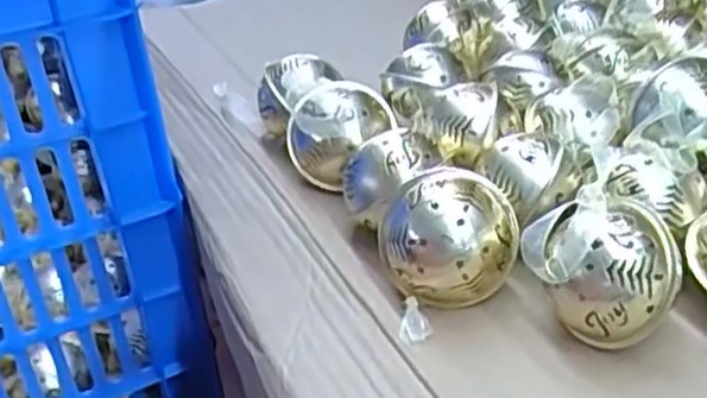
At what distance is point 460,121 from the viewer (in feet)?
1.487

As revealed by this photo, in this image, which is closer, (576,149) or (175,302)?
(576,149)

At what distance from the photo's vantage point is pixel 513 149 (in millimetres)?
406

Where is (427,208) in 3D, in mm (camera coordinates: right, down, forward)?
(32, 4, 373)

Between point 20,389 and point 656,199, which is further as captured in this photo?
point 20,389

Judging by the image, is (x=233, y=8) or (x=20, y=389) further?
(x=233, y=8)

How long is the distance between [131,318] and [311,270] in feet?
0.711

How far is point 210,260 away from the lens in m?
0.464

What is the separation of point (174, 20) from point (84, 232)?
0.476m

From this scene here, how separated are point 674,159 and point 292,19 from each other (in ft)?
2.035

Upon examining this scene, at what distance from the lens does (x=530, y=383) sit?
0.348 metres

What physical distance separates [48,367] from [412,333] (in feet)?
0.995

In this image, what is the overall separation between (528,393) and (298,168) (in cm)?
20.4

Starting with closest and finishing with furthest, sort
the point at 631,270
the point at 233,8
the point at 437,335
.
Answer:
1. the point at 631,270
2. the point at 437,335
3. the point at 233,8

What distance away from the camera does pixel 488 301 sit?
0.393 m

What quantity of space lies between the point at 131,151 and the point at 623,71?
302 mm

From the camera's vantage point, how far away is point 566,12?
57.2 cm

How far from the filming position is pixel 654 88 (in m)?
0.414

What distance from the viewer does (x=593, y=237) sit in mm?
344

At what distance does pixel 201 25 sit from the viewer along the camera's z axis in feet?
3.025

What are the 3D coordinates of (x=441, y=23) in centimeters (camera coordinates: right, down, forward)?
(5.8, -11.6, 56.4)

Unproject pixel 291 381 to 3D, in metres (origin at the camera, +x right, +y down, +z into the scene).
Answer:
(-0.026, 0.077, 0.354)

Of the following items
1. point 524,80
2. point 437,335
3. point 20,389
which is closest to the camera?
point 437,335
